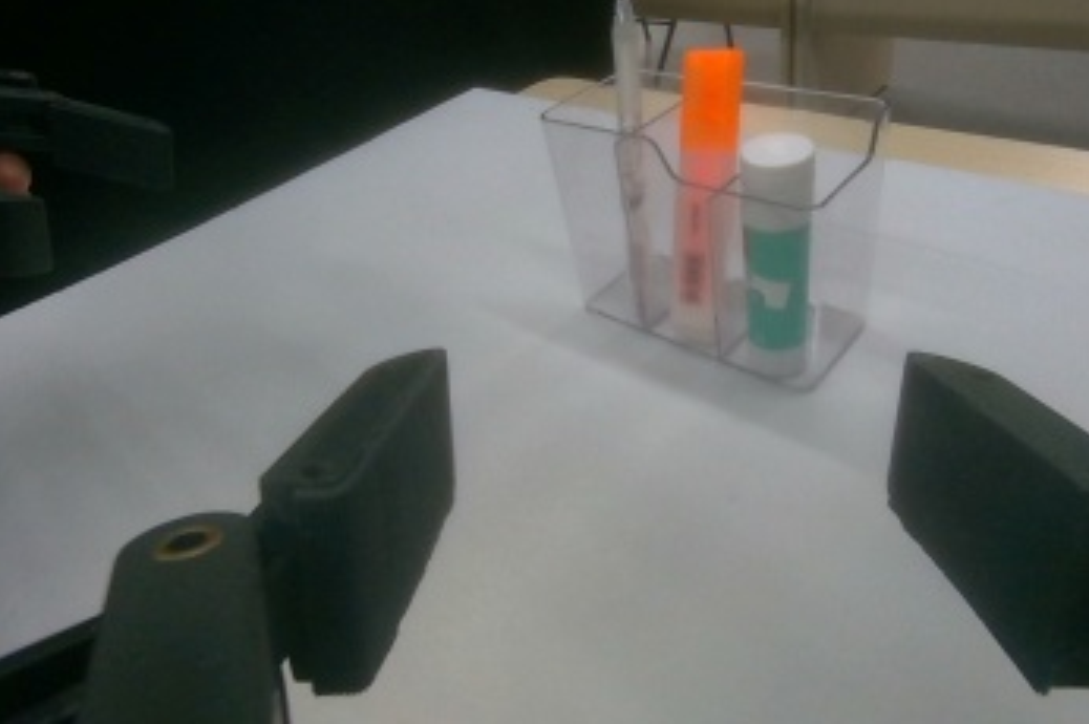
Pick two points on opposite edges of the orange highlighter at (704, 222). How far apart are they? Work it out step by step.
True span ≈ 12.0 cm
Opposite edges: (698, 343), (714, 51)
Span in pixels = sqrt((714 - 698)^2 + (343 - 51)^2) = 292 px
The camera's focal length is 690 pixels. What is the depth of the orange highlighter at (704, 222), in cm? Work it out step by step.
Depth = focal length * true span / span in pixels = 690 * 12.0 / 292 = 28.4 cm
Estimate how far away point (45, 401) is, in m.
0.358
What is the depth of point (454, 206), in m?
0.462
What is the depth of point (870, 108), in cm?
25.2
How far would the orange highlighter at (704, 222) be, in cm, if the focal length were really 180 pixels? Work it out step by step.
Depth = focal length * true span / span in pixels = 180 * 12.0 / 292 = 7.4 cm
